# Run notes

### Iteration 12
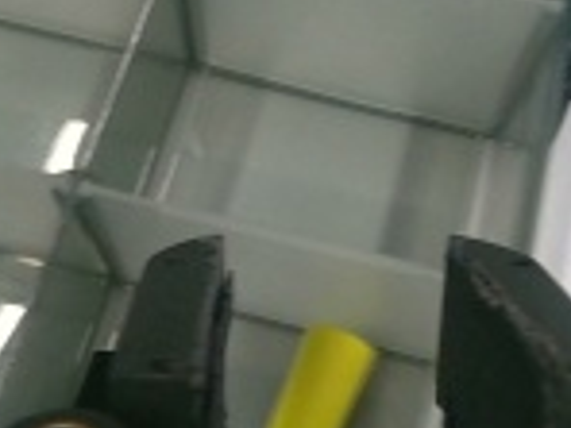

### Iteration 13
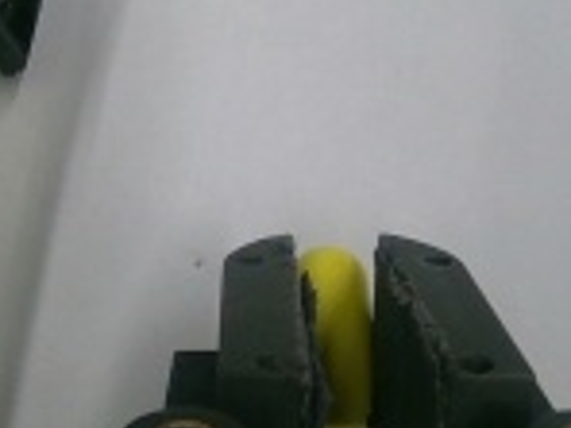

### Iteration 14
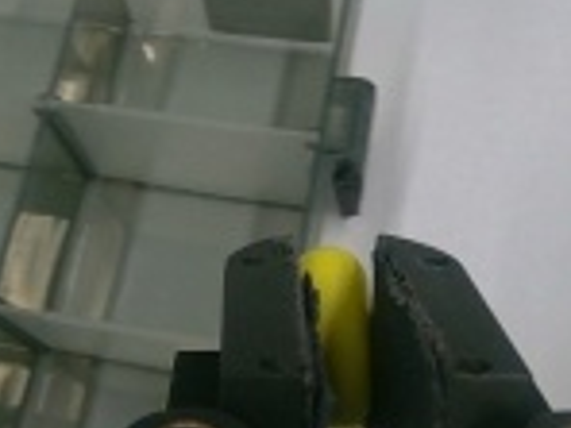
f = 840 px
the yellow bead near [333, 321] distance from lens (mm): 91
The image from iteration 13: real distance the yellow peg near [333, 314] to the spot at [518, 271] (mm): 52
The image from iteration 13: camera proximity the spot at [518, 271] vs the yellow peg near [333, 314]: yellow peg near [333, 314]
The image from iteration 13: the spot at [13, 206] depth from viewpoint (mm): 132
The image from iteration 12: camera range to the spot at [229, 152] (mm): 168
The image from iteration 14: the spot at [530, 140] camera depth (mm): 229
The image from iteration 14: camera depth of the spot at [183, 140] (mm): 197
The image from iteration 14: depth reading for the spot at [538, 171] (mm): 225
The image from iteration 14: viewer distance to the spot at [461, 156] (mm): 228
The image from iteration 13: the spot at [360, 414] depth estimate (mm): 90
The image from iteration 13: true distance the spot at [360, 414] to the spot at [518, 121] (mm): 71
